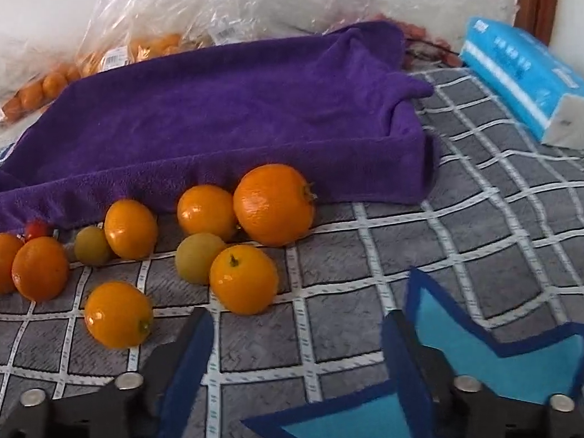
Question: Coming at the small orange at pixel [241, 272] from the side opposite the blue tissue pack: is that the right or left in the camera image?
Answer: left

Question: In normalised coordinates running from -1 at the left edge to +1 at the right edge, is the blue tissue pack's horizontal coordinate negative or positive?
Answer: positive

Question: If each object's y is its pixel distance from the top edge of the image, which is farther from zero, the blue tissue pack or the small orange at pixel [241, 272]?
Answer: the small orange

Question: Cutting away the image from the top down, is the blue tissue pack gone before the small orange at pixel [241, 272]?
Answer: yes

